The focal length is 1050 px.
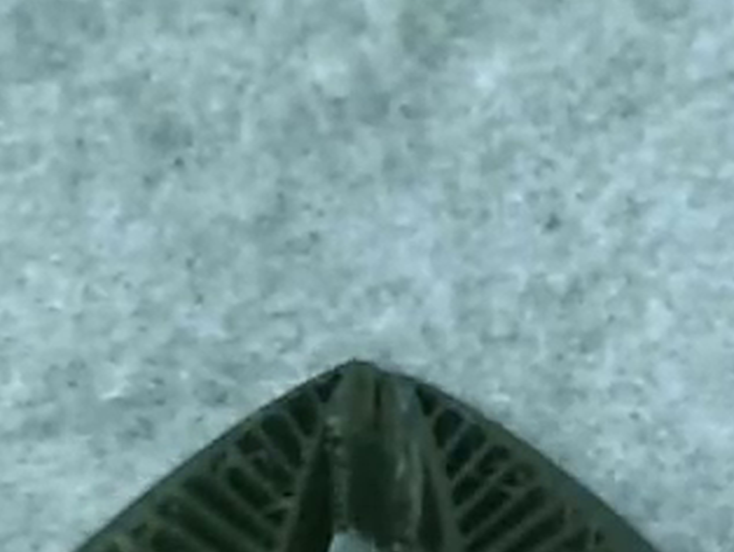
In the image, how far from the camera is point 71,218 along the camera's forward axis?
11.4 cm

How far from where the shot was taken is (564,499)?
0.322ft

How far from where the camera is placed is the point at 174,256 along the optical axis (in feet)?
0.372

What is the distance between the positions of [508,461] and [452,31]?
0.042 meters

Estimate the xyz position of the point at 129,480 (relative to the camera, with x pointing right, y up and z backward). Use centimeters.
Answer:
(-2.6, -2.3, -12.3)

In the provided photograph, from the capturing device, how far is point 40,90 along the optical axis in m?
0.109

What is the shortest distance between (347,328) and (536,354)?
0.020m

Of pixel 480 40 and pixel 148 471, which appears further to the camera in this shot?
pixel 148 471

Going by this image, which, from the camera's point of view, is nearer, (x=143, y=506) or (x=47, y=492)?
(x=143, y=506)

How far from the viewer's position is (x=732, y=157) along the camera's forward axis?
0.102 metres

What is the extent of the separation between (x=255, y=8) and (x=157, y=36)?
0.010 meters

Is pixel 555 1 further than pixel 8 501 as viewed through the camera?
No

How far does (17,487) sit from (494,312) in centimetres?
5.8

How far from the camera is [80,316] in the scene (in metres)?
0.117

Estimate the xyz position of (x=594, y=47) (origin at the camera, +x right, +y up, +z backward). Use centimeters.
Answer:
(2.2, 2.2, -10.0)

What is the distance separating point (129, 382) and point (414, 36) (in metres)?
0.049

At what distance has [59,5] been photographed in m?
0.106

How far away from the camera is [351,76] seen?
4.12 inches

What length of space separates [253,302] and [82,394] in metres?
0.022

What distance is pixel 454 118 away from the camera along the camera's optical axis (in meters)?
0.105

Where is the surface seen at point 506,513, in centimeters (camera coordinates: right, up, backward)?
(1.3, -2.2, -9.7)
